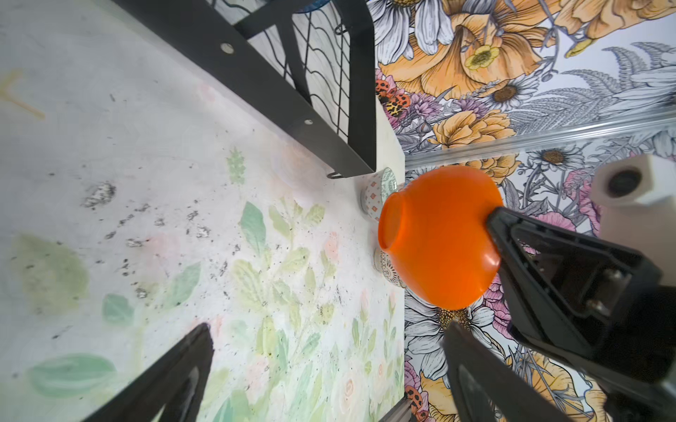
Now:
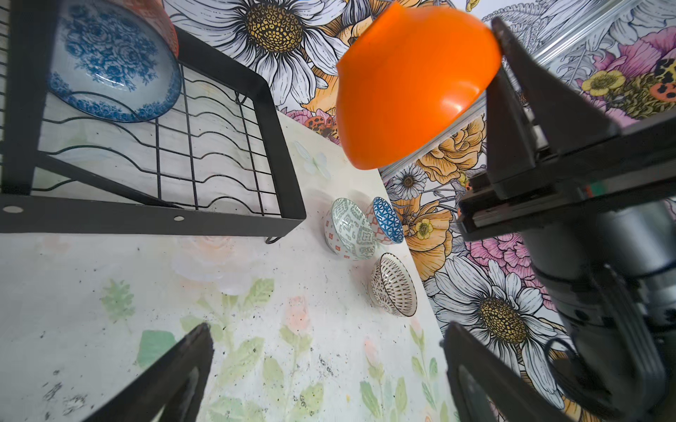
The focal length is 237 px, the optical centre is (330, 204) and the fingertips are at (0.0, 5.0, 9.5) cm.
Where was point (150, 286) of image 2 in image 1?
[256, 167]
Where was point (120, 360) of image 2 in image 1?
[231, 216]
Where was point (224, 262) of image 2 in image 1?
[300, 176]
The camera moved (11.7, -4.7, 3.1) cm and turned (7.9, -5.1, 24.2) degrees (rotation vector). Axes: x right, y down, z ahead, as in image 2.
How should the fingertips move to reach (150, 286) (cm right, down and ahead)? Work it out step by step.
In image 1: (256, 167)
Lens distortion: small
Without the rotation = (256, 167) rotated by (-7.9, 5.1, -24.2) degrees = (277, 228)
Shift in x = 277 - 150 = 127 px
Pixels from centre = 277 - 330 = -53 px
Depth = (focal length * move right - pixels from centre * move ahead) / shift = (237 * 11.7 - (-53) * 3.1) / 127 = (2772.9 - (-164.3)) / 127 = 2937.2 / 127 = 23.1 cm
Right of the camera ≈ -17.6 cm
Down from the camera ≈ 7.5 cm
Offset = (right, down, depth) - fingertips = (-17.6, 7.5, 23.1) - (0.0, 5.0, 9.5) = (-17.6, 2.5, 13.6) cm
Between the fingers? no
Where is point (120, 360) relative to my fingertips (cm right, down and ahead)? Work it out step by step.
In image 1: (231, 216)
Lens distortion: small
Without the rotation = (231, 216) rotated by (-7.9, 5.1, -24.2) degrees = (272, 283)
Shift in x = 272 - 120 = 152 px
Pixels from centre = 272 - 330 = -58 px
Depth = (focal length * move right - pixels from centre * move ahead) / shift = (237 * 11.7 - (-58) * 3.1) / 152 = (2772.9 - (-179.8)) / 152 = 2952.7 / 152 = 19.4 cm
Right of the camera ≈ -17.2 cm
Down from the camera ≈ 12.0 cm
Offset = (right, down, depth) - fingertips = (-17.2, 12.0, 19.4) - (0.0, 5.0, 9.5) = (-17.2, 7.0, 9.9) cm
Between the fingers? no
